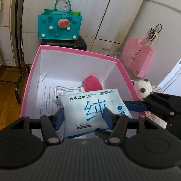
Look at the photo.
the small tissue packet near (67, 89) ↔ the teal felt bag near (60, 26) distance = 21in
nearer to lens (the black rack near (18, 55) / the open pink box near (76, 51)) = The open pink box
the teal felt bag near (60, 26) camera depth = 22in
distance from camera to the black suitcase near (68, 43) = 28in
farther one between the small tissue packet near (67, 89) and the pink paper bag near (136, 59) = The pink paper bag
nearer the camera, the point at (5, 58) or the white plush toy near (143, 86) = The white plush toy near (143, 86)
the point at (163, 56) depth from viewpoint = 24in
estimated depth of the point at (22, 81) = 36in
